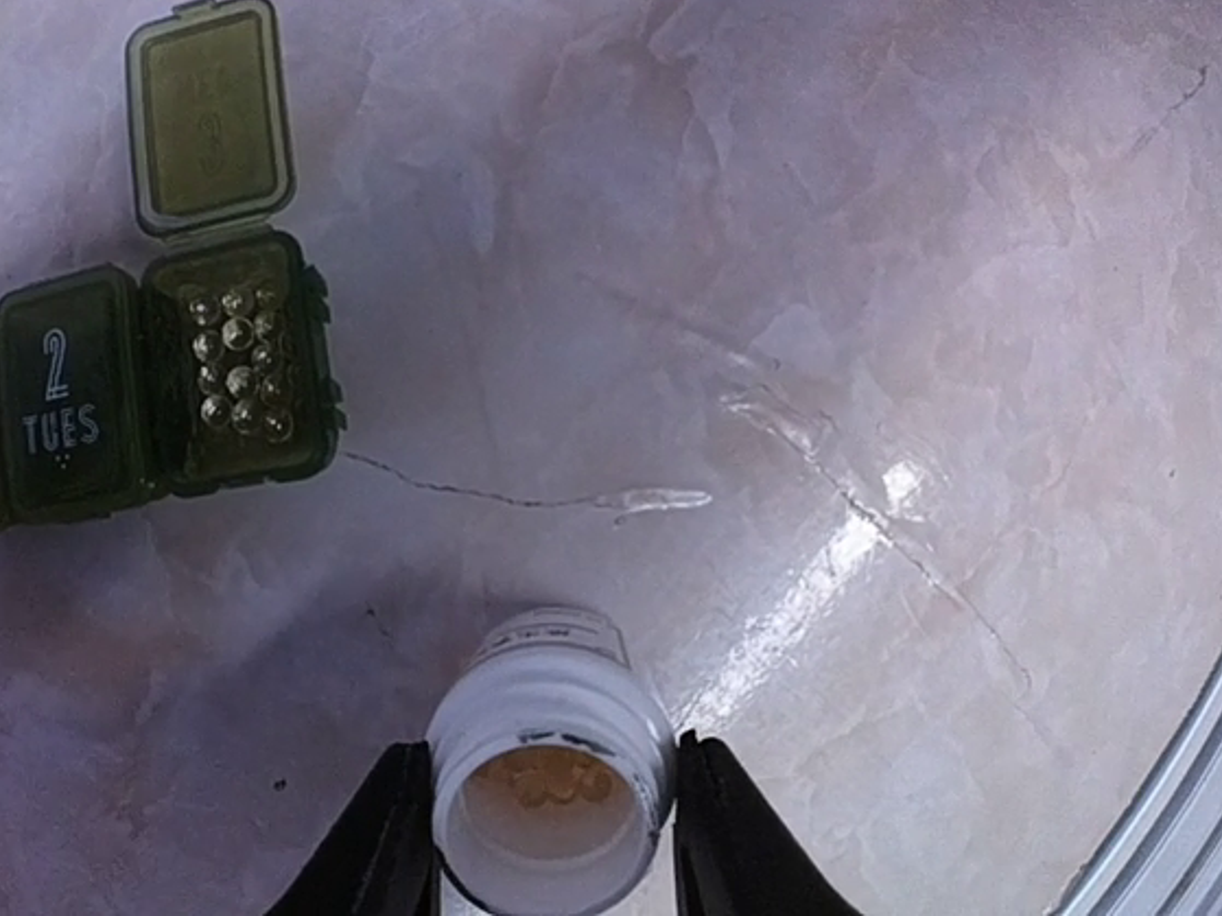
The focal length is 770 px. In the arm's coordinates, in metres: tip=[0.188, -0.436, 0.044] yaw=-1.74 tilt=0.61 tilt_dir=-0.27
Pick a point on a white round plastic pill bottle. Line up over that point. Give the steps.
White round plastic pill bottle: at (565, 779)
Where the gripper would land: (554, 774)
Offset right in the image ≈ 0.000 m
Offset up in the image ≈ 0.003 m
Image right, in the arm's axes = (cos(yaw), sin(yaw)) = (cos(-1.74), sin(-1.74)) = (-0.168, -0.986)
Image up, in the arm's axes = (-sin(yaw), cos(yaw)) = (0.986, -0.168)
Move = offset right × image right + offset up × image up = 0.000 × (-0.168, -0.986) + 0.003 × (0.986, -0.168) = (0.003, -0.001) m
Target = tip + move = (0.188, -0.436) + (0.003, -0.001) = (0.191, -0.437) m
Length of the move = √(0.003² + (-0.001)²) = 0.003 m
Lined up to begin with (within 0.02 m)? 0.003 < 0.02, so yes
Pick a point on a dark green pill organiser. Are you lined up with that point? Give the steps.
Dark green pill organiser: at (97, 396)
Where the gripper would land: (554, 774)
Offset right in the image ≈ -0.071 m
Offset up in the image ≈ 0.053 m
Image right, in the arm's axes = (cos(yaw), sin(yaw)) = (cos(-1.74), sin(-1.74)) = (-0.168, -0.986)
Image up, in the arm's axes = (-sin(yaw), cos(yaw)) = (0.986, -0.168)
Move = offset right × image right + offset up × image up = -0.071 × (-0.168, -0.986) + 0.053 × (0.986, -0.168) = (0.064, 0.061) m
Target = tip + move = (0.188, -0.436) + (0.064, 0.061) = (0.252, -0.375) m
Length of the move = √(0.064² + 0.061²) = 0.088 m
Lined up (within 0.02 m)? 0.088 ≥ 0.02, so no
